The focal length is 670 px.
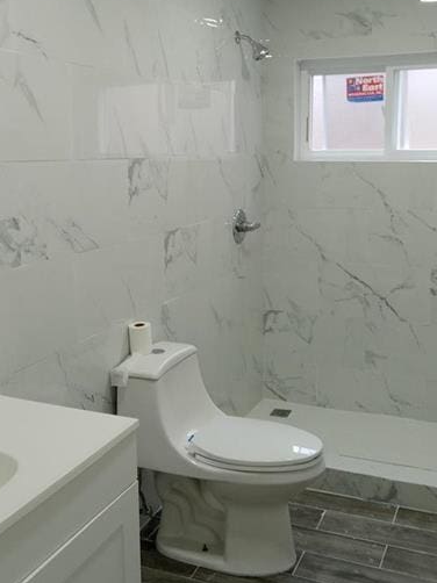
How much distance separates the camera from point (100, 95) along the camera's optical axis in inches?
85.8

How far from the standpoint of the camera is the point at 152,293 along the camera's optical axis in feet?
8.52

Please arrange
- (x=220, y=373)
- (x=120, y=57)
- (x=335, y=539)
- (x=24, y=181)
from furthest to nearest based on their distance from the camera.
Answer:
(x=220, y=373), (x=335, y=539), (x=120, y=57), (x=24, y=181)

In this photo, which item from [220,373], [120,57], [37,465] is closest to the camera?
[37,465]

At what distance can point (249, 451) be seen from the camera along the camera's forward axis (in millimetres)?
2338

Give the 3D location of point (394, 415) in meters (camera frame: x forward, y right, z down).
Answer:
(3.57, 0.92, 0.64)

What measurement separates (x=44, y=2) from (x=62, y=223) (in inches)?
25.9

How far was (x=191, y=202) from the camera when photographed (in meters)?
2.83

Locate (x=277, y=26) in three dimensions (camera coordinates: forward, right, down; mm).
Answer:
(3428, 309, -1396)

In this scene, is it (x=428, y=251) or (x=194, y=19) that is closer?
(x=194, y=19)

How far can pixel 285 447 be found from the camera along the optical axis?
2.37 m

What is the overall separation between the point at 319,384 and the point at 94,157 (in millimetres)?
2039

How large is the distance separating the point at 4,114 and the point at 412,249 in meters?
2.24

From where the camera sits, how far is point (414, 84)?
3.37 m

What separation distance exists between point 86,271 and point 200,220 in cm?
84

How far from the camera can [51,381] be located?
81.7 inches

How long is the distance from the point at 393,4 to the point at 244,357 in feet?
6.29

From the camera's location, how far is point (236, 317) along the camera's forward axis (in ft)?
11.1

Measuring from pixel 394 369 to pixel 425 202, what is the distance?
88 cm

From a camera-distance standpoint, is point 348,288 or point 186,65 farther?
point 348,288

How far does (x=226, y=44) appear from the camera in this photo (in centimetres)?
303

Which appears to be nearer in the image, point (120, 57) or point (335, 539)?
point (120, 57)

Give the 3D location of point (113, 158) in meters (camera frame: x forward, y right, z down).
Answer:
(2.28, -0.36, -0.46)
